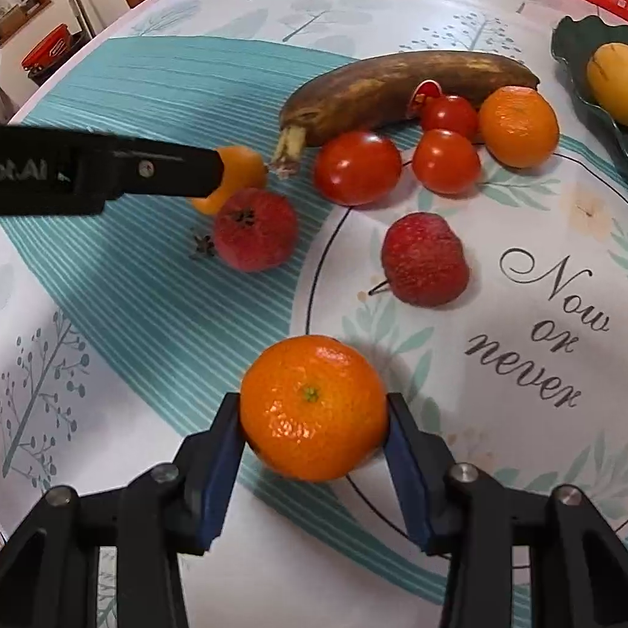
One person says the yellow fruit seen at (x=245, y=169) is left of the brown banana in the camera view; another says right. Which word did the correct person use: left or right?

left

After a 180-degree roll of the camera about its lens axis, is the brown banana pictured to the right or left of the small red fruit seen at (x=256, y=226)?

left

